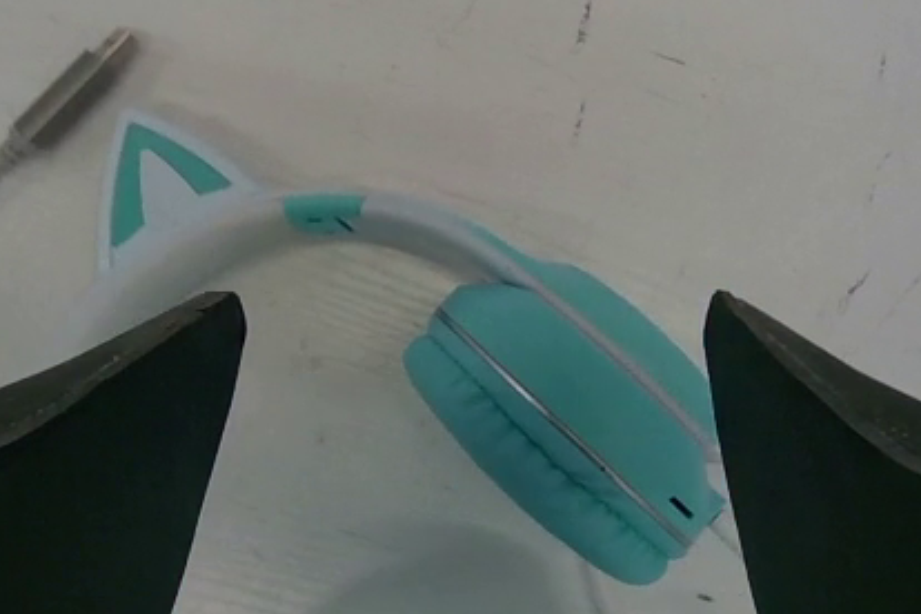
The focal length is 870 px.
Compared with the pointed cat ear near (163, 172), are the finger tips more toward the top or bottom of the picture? Bottom
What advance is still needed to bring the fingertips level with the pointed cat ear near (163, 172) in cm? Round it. 9 cm
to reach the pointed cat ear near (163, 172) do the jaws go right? No
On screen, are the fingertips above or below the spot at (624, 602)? Above
